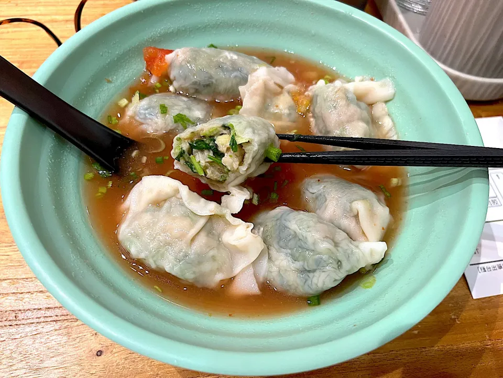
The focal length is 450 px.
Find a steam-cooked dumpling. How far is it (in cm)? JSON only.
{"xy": [185, 232], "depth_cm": 21.7}
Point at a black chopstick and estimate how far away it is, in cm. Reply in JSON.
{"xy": [373, 143], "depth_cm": 21.6}
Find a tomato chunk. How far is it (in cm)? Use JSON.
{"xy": [156, 60], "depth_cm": 27.1}
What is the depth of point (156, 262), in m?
0.21
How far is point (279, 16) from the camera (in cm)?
28.4
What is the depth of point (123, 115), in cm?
26.4
